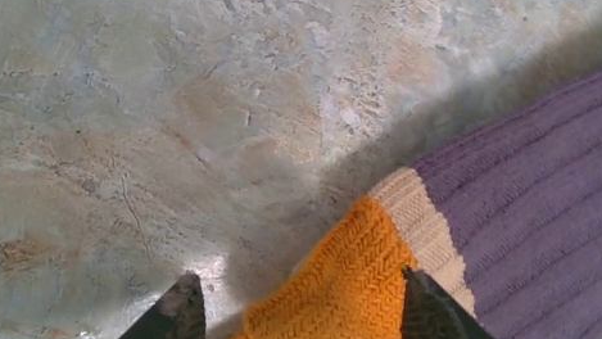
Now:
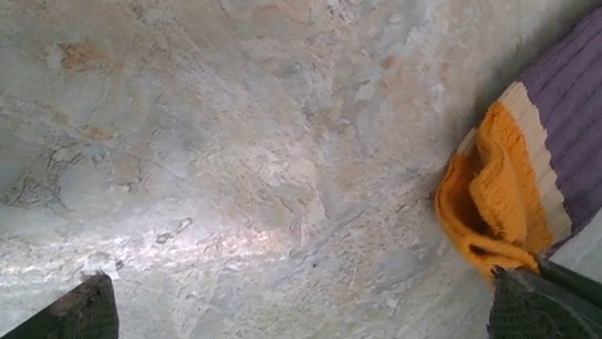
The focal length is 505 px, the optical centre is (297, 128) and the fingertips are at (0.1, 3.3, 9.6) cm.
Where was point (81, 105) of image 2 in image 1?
[33, 308]
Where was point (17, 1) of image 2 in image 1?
out of view
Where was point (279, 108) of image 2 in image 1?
[292, 259]
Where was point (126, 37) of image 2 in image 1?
[78, 220]
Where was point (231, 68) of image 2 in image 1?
[222, 227]
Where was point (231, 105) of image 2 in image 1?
[228, 269]
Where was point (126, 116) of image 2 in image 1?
[93, 308]
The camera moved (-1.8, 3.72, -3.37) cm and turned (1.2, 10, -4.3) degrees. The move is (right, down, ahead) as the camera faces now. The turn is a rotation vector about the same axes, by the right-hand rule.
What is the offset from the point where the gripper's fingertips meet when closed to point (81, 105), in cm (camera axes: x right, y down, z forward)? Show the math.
In image 1: (33, 308)
Lens distortion: small
Without the rotation = (33, 308) rotated by (-1.2, -10, 4.3) degrees = (-110, 316)
Parallax in y = 316 - 105 = 211 px
Pixels from centre = 316 - 128 = 188 px
Depth = (focal length · move down - pixels from centre · move ahead) / parallax = (505 · 3.72 - 188 · (-3.37)) / 211 = (1878.6 - (-633.56)) / 211 = 2512.16 / 211 = 11.9 cm
Right of the camera = (x - centre x) · depth / focal length = (81 - 297) · 11.9 / 505 = -5.1 cm
Down from the camera = (y - centre y) · depth / focal length = (105 - 128) · 11.9 / 505 = -0.5 cm
Offset = (right, down, depth) - fingertips = (-5.1, -0.5, 11.9) - (0.1, 3.3, 9.6) = (-5.2, -3.8, 2.3) cm
Would closing now pinch that exact spot? no
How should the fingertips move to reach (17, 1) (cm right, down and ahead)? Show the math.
In image 1: out of view, so can't triangulate
Depth ≈ 10.6 cm
Right of the camera = (x - centre x) · depth / focal length = (17 - 297) · 10.6 / 505 = -5.9 cm
Down from the camera = (y - centre y) · depth / focal length = (1 - 128) · 10.6 / 505 = -2.7 cm
Offset = (right, down, depth) - fingertips = (-5.9, -2.7, 10.6) - (0.1, 3.3, 9.6) = (-6.0, -6.0, 1.0) cm
Would closing now pinch that exact spot? no
